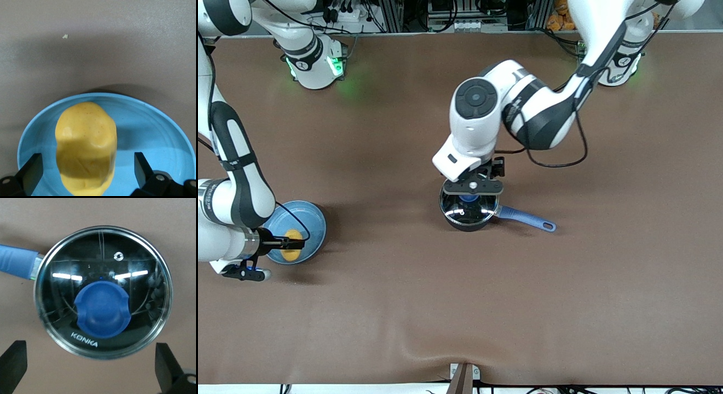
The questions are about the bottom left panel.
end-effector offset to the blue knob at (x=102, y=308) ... Right 0.7 cm, up 1.7 cm, forward 7.0 cm.
